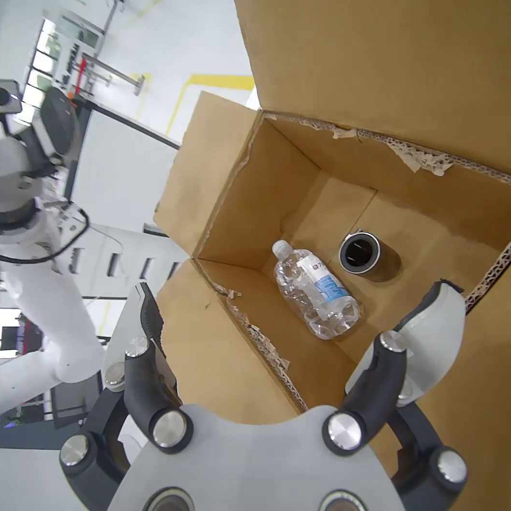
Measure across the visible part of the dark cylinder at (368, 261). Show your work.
Physical size ~ 4.7 cm
Edge pixels: (363, 276), (377, 238)
Size in the image = sqrt((377 - 363)**2 + (276 - 238)**2) = 40 px
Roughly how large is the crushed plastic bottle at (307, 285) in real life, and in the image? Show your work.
Physical size ~ 17.7 cm
Edge pixels: (273, 245), (346, 330)
Size in the image = sqrt((346 - 273)**2 + (330 - 245)**2) = 112 px
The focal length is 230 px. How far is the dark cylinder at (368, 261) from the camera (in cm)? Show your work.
Distance from the camera = focal length * physical size / size in the image = 230 * 4.7 / 40 = 27.0 cm
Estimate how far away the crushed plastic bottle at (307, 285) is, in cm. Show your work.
Distance from the camera = focal length * physical size / size in the image = 230 * 17.7 / 112 = 36.3 cm
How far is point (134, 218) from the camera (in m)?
0.885
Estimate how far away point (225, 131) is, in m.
0.337
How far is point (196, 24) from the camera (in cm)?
229.2
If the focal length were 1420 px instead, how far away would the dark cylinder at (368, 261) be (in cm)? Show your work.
Distance from the camera = focal length * physical size / size in the image = 1420 * 4.7 / 40 = 166.8 cm
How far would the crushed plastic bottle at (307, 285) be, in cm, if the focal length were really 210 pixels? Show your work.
Distance from the camera = focal length * physical size / size in the image = 210 * 17.7 / 112 = 33.2 cm
